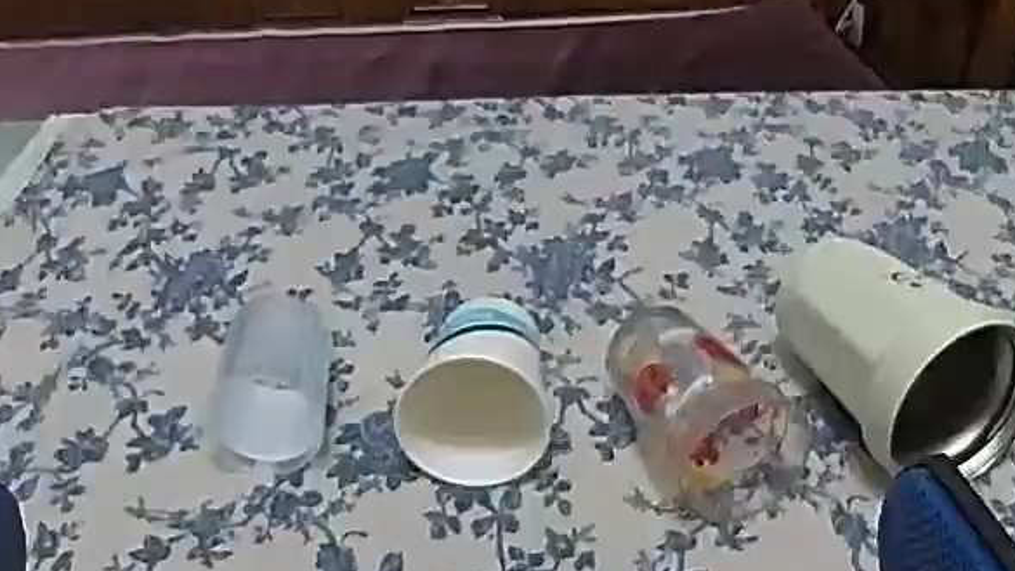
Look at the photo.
Operator: If the camera wanted to lean toward the cream steel-lined tumbler, which way would it lean, left or right?
Robot: right
Operator: To slide the white paper cup located at (x=476, y=396) away from the cream steel-lined tumbler, which way do I push it, left or right, from the camera's view?
Robot: left
Operator: Tapping the white paper cup located at (x=476, y=396) on its left side as the camera sees it: will that move the white paper cup located at (x=476, y=396) away from the frosted plastic cup located at (x=271, y=384)?
Robot: yes
